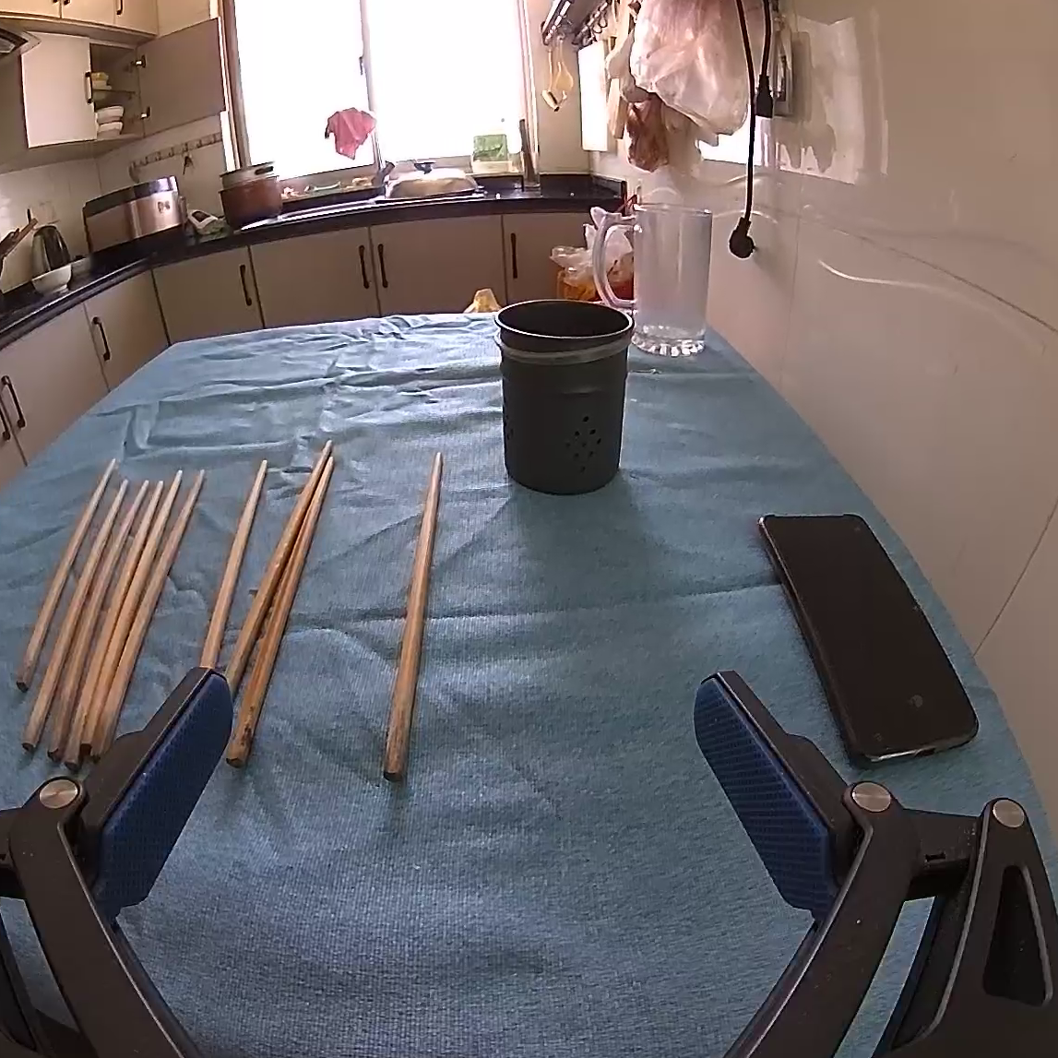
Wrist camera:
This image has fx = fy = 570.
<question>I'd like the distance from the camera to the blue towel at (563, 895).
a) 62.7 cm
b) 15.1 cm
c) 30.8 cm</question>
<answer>b) 15.1 cm</answer>
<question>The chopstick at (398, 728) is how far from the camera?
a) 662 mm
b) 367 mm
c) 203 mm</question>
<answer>c) 203 mm</answer>
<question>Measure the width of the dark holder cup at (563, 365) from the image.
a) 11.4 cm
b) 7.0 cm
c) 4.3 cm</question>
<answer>b) 7.0 cm</answer>
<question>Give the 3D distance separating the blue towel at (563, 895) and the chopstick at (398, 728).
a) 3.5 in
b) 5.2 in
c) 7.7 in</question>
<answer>a) 3.5 in</answer>
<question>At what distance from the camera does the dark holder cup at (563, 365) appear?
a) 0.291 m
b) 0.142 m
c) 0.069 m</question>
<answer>a) 0.291 m</answer>
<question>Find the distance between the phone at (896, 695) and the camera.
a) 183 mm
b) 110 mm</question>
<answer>a) 183 mm</answer>
